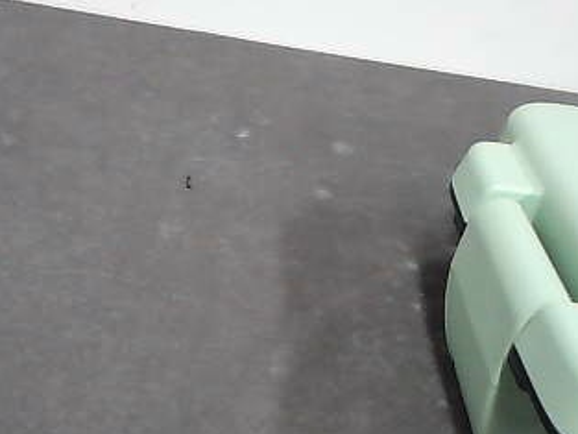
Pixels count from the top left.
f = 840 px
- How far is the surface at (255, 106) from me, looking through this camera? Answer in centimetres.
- 57.8 centimetres
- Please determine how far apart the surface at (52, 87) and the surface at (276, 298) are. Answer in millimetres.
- 252 millimetres
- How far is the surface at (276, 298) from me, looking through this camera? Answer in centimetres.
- 37.7 centimetres
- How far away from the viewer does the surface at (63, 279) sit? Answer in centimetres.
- 35.9 centimetres
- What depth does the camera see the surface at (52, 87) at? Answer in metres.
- 0.544 metres
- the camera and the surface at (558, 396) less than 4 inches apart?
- No
